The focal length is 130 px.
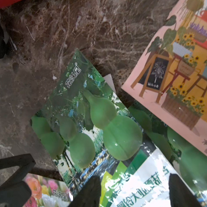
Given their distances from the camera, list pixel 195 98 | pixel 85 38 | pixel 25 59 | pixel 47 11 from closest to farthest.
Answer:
pixel 195 98 → pixel 85 38 → pixel 47 11 → pixel 25 59

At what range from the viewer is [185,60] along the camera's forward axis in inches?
3.85

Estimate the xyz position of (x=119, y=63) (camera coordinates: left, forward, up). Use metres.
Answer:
(-0.018, 0.143, 0.039)

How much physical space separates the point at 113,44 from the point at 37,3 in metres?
0.140

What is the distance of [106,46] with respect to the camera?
0.152 m

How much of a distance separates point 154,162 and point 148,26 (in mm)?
121

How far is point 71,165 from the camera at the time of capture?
17.4cm

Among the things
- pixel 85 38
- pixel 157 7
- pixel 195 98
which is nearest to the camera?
pixel 195 98

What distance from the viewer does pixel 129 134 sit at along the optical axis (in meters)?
0.128

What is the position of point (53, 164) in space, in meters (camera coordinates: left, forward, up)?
(0.065, 0.203, -0.078)

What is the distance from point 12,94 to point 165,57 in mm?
239

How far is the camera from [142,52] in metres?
0.129

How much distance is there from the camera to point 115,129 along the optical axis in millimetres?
137

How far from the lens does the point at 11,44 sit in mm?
248

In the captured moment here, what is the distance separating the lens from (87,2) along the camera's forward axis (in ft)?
0.542

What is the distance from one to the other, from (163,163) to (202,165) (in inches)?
1.25

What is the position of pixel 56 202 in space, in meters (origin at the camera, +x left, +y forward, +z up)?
(0.057, 0.190, -0.120)

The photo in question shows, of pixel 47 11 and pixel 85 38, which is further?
pixel 47 11

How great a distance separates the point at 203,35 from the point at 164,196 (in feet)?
0.429

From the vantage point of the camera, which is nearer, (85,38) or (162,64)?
(162,64)

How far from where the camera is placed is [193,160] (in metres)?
0.101

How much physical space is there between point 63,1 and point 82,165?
0.190 metres

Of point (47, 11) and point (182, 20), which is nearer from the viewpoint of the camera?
point (182, 20)
